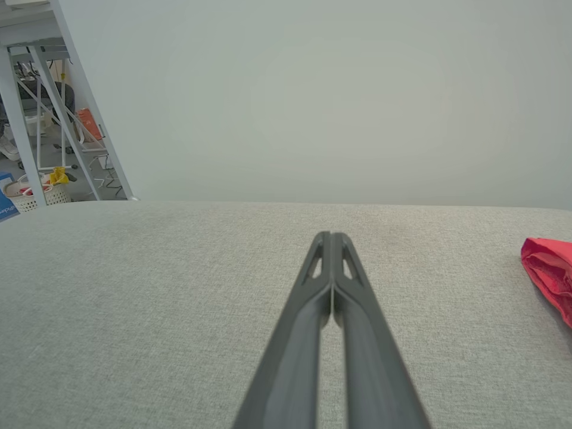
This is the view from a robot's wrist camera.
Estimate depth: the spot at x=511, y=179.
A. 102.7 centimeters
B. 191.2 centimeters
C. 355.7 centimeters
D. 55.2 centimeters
D
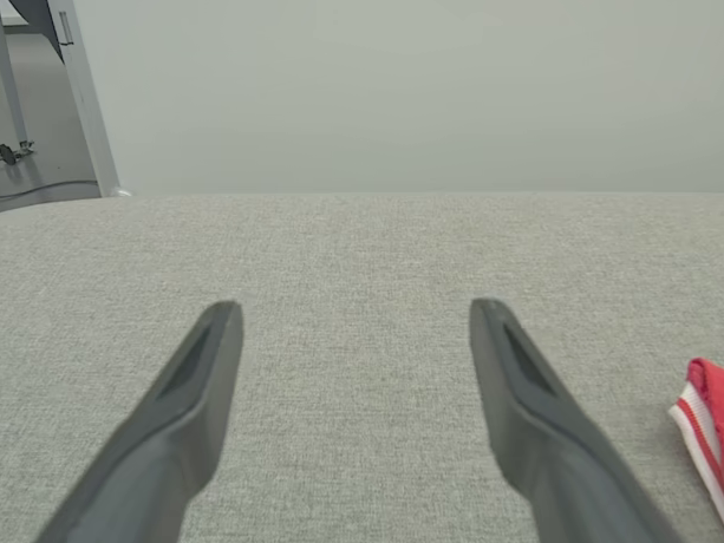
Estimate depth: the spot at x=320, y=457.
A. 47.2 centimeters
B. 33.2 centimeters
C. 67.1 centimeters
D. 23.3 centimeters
D
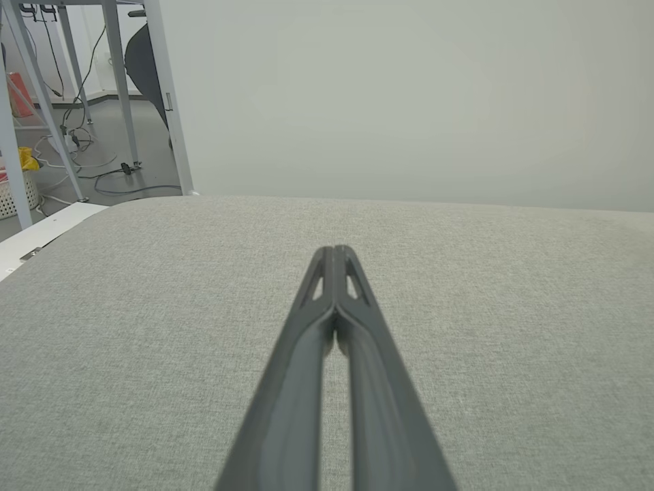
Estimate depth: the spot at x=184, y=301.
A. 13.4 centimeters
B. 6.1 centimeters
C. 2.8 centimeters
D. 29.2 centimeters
D
